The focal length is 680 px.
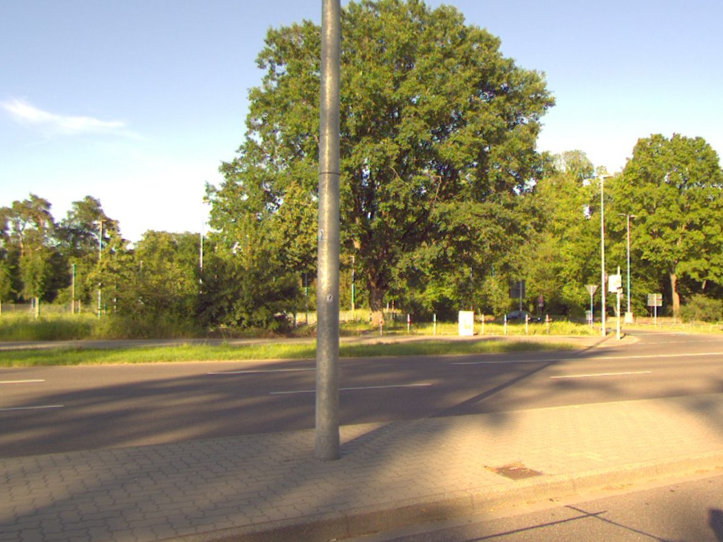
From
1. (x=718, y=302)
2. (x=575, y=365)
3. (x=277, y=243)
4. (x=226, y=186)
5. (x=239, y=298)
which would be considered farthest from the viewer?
(x=718, y=302)

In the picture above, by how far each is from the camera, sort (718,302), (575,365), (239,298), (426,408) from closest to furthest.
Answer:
(426,408) < (575,365) < (239,298) < (718,302)

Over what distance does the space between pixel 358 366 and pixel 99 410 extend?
6.53 metres

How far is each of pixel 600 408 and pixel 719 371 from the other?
743 cm

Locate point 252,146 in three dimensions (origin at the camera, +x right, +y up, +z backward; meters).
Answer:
(-7.06, 7.72, -44.16)

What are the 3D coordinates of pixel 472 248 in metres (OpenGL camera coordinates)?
(8.02, 1.53, -49.17)

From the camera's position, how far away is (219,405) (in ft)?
28.2

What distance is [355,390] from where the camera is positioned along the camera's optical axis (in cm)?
1033

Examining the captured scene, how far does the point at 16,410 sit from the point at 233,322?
1839 cm

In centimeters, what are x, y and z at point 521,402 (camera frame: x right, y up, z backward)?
(218, -172, -915)

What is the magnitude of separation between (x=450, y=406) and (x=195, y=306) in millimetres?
19393

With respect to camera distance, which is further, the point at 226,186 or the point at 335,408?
the point at 226,186

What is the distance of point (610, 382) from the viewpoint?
11528 mm

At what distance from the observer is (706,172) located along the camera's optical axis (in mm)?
75531

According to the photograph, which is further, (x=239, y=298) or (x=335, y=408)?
(x=239, y=298)

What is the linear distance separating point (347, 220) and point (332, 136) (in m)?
33.6

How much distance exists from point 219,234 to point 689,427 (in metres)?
35.6

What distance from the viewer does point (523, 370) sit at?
13604 mm

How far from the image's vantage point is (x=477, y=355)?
57.4 ft

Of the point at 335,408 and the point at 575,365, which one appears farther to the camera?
the point at 575,365

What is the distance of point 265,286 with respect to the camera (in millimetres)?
26760

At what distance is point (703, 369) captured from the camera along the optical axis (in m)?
14.1

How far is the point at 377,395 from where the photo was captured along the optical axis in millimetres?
9649
